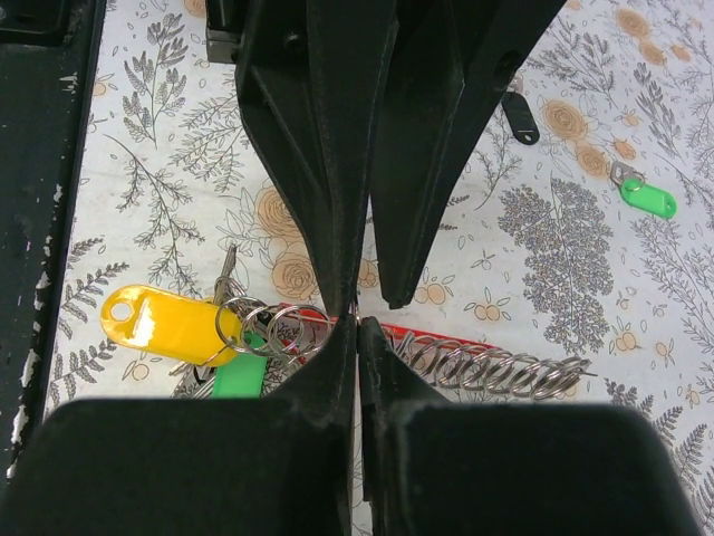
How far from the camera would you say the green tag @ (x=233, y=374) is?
About 7.2 inches.

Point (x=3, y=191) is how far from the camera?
About 8.7 inches.

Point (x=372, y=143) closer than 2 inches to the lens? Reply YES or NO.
NO.

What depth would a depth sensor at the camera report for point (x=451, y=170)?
About 4.9 inches.

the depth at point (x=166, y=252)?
About 9.1 inches.

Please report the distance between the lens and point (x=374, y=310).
About 9.6 inches.

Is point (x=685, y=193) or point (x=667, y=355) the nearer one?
Point (x=667, y=355).

